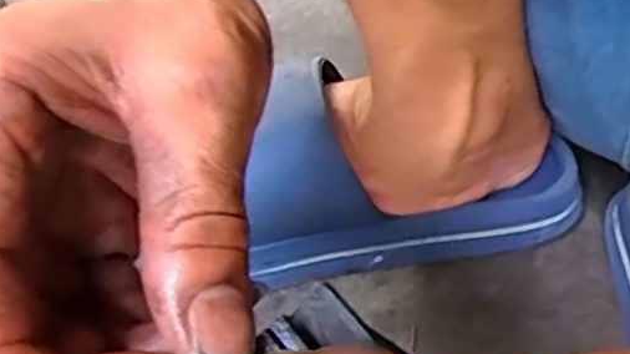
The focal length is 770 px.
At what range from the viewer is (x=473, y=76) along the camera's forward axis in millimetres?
347

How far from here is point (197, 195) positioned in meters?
0.165

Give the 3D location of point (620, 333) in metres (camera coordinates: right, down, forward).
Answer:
(0.153, 0.077, 0.403)

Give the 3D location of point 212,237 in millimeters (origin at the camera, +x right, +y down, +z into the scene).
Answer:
(-22, 13, 164)

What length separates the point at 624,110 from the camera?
0.329 metres

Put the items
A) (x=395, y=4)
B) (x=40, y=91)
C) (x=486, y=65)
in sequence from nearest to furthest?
1. (x=40, y=91)
2. (x=395, y=4)
3. (x=486, y=65)

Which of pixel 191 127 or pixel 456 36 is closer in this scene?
pixel 191 127

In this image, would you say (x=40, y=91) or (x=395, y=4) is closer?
(x=40, y=91)

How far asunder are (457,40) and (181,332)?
209mm

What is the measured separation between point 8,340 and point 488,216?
0.319 m

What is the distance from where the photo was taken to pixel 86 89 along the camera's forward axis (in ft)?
0.544

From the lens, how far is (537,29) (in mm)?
332

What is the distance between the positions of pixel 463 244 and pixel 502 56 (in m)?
0.115

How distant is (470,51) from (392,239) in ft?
0.387

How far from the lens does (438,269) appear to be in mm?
421

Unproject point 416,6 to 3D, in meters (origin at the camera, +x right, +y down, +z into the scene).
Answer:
(0.041, -0.069, 0.307)

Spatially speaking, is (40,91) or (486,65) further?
(486,65)

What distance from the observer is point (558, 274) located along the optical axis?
0.425 metres

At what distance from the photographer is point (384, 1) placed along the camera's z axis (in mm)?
308

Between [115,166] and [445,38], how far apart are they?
167 millimetres

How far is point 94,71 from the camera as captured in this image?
16.4 cm

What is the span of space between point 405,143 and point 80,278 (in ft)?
0.674

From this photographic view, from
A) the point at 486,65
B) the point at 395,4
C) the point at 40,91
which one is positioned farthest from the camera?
the point at 486,65
